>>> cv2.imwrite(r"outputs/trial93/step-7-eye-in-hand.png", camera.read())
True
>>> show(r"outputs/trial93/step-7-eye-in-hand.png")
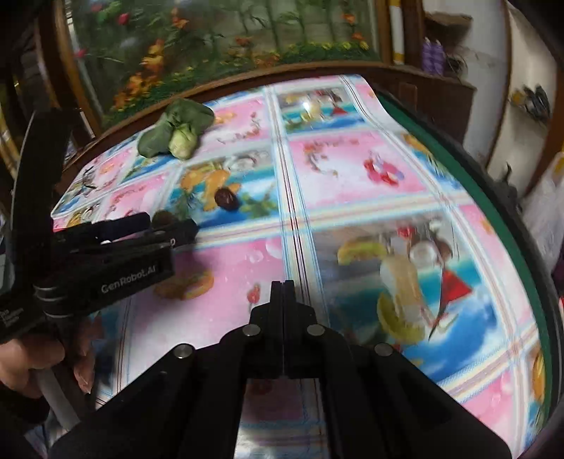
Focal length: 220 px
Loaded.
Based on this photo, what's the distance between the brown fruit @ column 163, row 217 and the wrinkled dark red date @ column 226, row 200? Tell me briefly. Best guess: 5.8 centimeters.
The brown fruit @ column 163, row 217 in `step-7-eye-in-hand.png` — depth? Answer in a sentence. Its depth is about 16.8 centimeters.
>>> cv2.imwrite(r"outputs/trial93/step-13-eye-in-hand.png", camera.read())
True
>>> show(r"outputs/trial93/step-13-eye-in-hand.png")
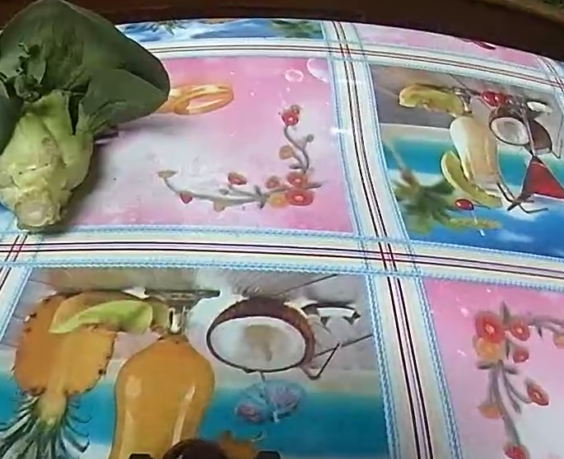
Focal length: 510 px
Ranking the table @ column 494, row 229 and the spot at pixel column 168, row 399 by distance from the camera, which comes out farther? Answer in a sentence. The table @ column 494, row 229 is farther.
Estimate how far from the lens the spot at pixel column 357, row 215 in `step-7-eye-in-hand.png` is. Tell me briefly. Roughly 15.5 centimeters.
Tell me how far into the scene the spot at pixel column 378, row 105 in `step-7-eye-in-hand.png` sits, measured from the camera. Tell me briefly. Somewhere near 27.9 centimeters.
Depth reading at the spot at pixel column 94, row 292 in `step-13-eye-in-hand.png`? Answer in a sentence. Its depth is about 15.6 centimeters.
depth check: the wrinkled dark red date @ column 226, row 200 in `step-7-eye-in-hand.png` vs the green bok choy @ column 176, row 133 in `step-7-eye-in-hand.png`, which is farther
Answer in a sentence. That would be the green bok choy.
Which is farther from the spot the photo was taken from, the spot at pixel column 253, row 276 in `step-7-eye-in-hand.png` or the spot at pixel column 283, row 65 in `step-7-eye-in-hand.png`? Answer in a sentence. The farther one is the spot at pixel column 283, row 65 in `step-7-eye-in-hand.png`.
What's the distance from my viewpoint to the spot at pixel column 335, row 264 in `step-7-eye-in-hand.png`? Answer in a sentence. Its depth is about 13.4 centimeters.
